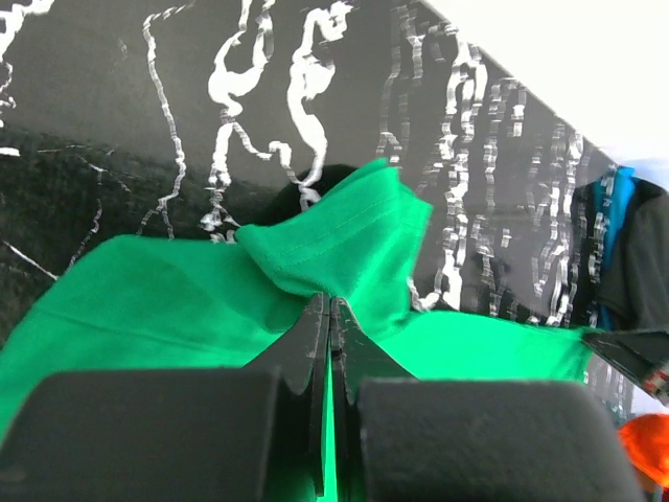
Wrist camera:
How far away from the viewer does the spot at (548,355) sit?
Answer: 417 millimeters.
depth from camera for the spot at (484,162)
Answer: 313 millimeters.
Is the spot at (254,20) nearer to the point the photo was taken from than the spot at (33,325)?
Answer: Nope.
